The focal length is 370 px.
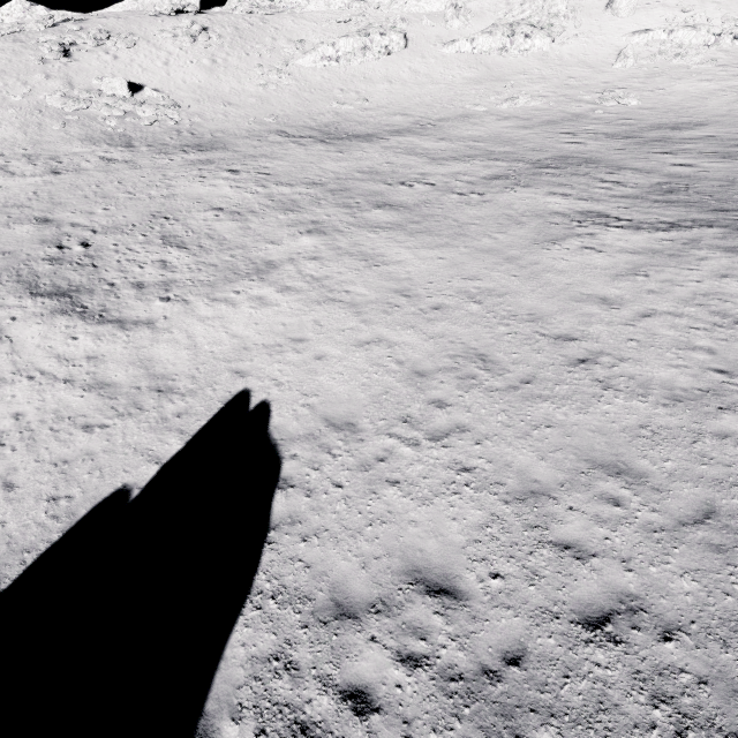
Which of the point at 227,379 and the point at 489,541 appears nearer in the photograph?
the point at 489,541

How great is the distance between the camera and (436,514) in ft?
23.7

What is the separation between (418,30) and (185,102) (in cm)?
2885

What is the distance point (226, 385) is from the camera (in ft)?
35.4

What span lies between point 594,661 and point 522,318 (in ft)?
27.5

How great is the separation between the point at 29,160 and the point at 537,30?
48355 millimetres

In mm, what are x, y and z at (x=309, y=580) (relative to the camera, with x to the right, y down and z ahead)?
(-1076, 3833, 6684)

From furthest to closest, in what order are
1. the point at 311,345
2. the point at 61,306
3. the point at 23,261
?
the point at 23,261 > the point at 61,306 > the point at 311,345

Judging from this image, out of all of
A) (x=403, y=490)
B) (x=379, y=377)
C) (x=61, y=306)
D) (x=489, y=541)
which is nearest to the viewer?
(x=489, y=541)

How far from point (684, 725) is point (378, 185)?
21533 mm

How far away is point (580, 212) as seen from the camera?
617 inches

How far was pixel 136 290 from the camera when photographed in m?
14.4

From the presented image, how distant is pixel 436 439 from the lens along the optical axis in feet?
27.9

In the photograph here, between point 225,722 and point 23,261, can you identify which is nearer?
point 225,722

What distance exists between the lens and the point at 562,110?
104 ft

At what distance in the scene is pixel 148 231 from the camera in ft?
57.3

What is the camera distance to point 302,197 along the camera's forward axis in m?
19.5

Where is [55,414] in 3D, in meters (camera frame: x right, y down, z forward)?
(-8.74, 1.27, 10.30)

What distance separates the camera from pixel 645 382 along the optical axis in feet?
28.5

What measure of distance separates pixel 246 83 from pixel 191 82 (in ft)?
16.5

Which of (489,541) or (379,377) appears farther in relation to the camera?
(379,377)

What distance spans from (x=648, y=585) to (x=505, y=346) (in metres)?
6.19

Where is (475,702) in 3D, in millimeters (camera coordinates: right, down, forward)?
(1488, 4658, 5148)
